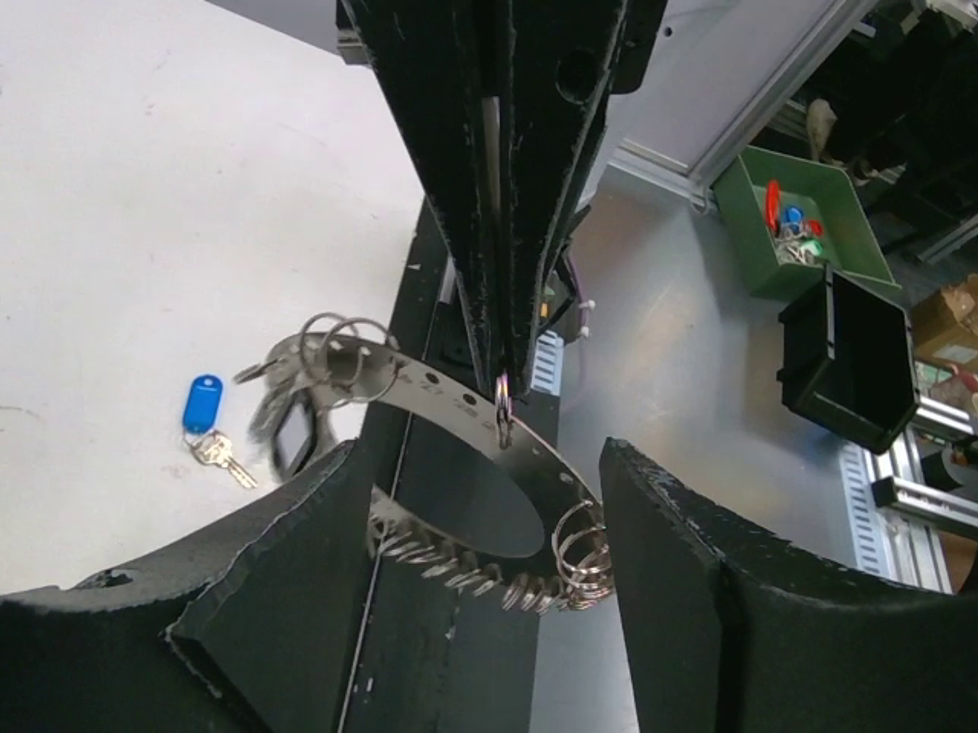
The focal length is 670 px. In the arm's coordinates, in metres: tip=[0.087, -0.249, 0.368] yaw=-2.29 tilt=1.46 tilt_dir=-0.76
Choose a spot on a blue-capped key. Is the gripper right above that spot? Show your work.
Blue-capped key: at (205, 388)
Going straight down, the gripper lands at: (293, 680)
Offset right in the picture ≈ -0.098 m
Offset up in the picture ≈ 0.189 m
Picture right, in the arm's axes = (cos(yaw), sin(yaw)) = (cos(-2.29), sin(-2.29)) = (-0.659, -0.752)
Picture up, in the arm's axes = (-sin(yaw), cos(yaw)) = (0.752, -0.659)
Move = offset right * picture right + offset up * picture up = -0.098 * (-0.659, -0.752) + 0.189 * (0.752, -0.659) = (0.207, -0.051) m
Goal = tip + move = (0.087, -0.249) + (0.207, -0.051) = (0.294, -0.300) m
Distance to move = sqrt(0.207^2 + (-0.051)^2) = 0.213 m
Lined up (within 0.02 m)? 0.213 >= 0.02, so no
